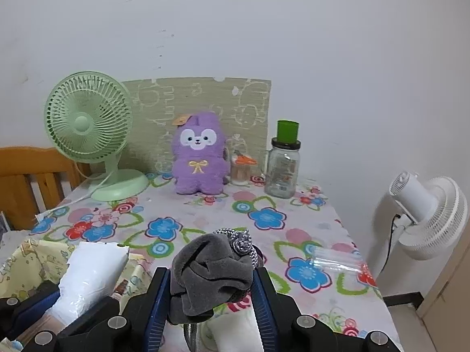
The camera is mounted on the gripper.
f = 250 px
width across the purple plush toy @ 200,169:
12.5 cm
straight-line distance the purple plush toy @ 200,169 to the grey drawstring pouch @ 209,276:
50.7 cm
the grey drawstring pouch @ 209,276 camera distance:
10.2 cm
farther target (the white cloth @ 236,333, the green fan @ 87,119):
the green fan
